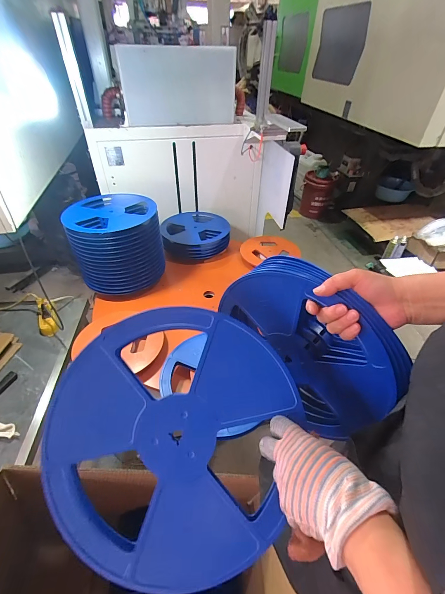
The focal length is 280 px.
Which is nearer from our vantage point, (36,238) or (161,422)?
(161,422)

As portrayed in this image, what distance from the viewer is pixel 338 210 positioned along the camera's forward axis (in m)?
2.615

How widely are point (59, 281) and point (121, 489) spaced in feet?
4.956

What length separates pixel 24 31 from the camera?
0.830 meters

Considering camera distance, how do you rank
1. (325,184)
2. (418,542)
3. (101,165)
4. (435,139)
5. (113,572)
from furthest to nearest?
(325,184) → (435,139) → (101,165) → (113,572) → (418,542)

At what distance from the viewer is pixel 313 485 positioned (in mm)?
282

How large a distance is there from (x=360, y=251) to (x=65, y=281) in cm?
220.2

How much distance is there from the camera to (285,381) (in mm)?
371

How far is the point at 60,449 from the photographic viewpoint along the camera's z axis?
14.16 inches

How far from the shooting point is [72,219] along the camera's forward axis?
899mm

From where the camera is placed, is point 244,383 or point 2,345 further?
point 2,345

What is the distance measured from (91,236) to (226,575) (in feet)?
2.820

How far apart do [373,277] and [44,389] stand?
3.065 feet

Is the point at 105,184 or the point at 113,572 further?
the point at 105,184

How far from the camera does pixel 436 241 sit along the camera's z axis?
6.330 feet

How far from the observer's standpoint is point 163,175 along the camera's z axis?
1.311m

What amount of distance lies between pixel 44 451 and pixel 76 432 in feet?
0.130

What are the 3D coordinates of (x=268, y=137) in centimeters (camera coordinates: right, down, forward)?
(17.9, -62.6, 111.4)

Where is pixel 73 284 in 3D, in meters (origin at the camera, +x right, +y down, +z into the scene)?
(-0.963, -0.081, 1.832)

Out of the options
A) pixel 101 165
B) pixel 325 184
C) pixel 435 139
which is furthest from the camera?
pixel 325 184

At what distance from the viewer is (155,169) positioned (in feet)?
4.247

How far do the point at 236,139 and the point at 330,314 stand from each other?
1161mm

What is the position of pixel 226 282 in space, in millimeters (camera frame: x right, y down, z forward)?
(15, -61, 1184)
